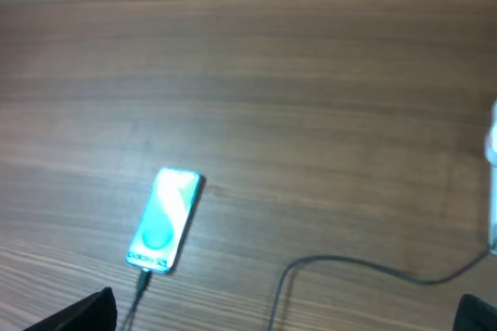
Q: fingertips—the phone @ (164, 224) distance? Give it in millimeters. Format: JSON
A: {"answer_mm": 426}
